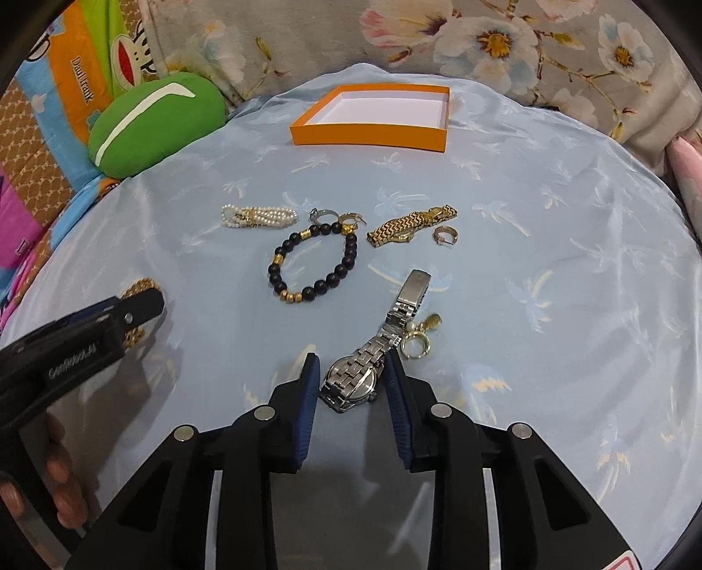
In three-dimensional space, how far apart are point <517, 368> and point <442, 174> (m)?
about 0.206 metres

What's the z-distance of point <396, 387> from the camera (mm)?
about 96 millimetres

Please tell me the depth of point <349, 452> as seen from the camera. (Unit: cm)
about 10.2 centimetres

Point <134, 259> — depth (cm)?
about 20.3 centimetres

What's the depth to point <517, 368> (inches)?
about 4.6 inches

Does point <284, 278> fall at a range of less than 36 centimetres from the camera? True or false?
true

